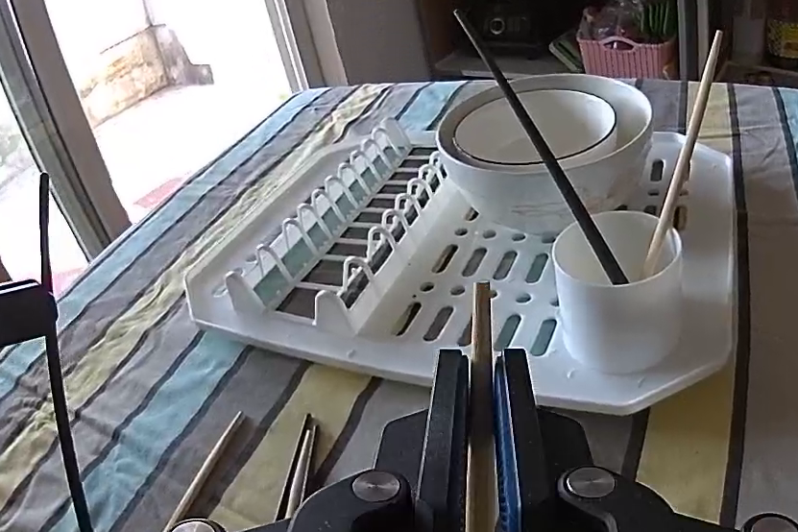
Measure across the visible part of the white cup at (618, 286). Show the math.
Physical size ≈ 9.0 cm
Opposite edges: (614, 211), (624, 374)
Size in pixels = sqrt((624 - 614)^2 + (374 - 211)^2) = 163 px
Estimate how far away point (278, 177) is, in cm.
58.7
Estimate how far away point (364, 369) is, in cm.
33.1
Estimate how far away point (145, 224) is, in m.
0.560
